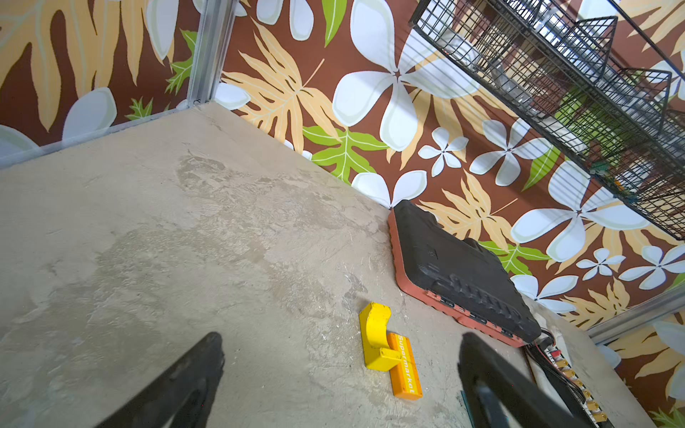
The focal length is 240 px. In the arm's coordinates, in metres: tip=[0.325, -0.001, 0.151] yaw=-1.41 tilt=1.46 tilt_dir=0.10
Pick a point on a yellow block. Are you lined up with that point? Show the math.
Yellow block: pixel (381, 358)
Spot straight below the gripper: below the picture
Offset right in the picture: about 0.115 m
Offset up in the picture: about 0.074 m
Picture right, in the arm's axes = (cos(yaw), sin(yaw)) = (cos(-1.41), sin(-1.41)) = (0.160, -0.987)
Picture up, in the arm's axes = (-sin(yaw), cos(yaw)) = (0.987, 0.160)
Move = offset right * picture right + offset up * picture up = 0.115 * (0.160, -0.987) + 0.074 * (0.987, 0.160) = (0.091, -0.102) m
Target = tip + move = (0.325, -0.001) + (0.091, -0.102) = (0.416, -0.103) m
Distance to move = sqrt(0.091^2 + (-0.102)^2) = 0.137 m
Lined up (within 0.02 m)? 0.137 >= 0.02, so no
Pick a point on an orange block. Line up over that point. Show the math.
Orange block: pixel (405, 381)
Spot straight below the gripper: below the picture
Offset right in the picture: about 0.149 m
Offset up in the picture: about 0.065 m
Picture right, in the arm's axes = (cos(yaw), sin(yaw)) = (cos(-1.41), sin(-1.41)) = (0.160, -0.987)
Picture up, in the arm's axes = (-sin(yaw), cos(yaw)) = (0.987, 0.160)
Move = offset right * picture right + offset up * picture up = 0.149 * (0.160, -0.987) + 0.065 * (0.987, 0.160) = (0.088, -0.137) m
Target = tip + move = (0.325, -0.001) + (0.088, -0.137) = (0.413, -0.138) m
Distance to move = sqrt(0.088^2 + (-0.137)^2) = 0.163 m
Lined up before the move (within 0.02 m)? 0.163 >= 0.02, so no
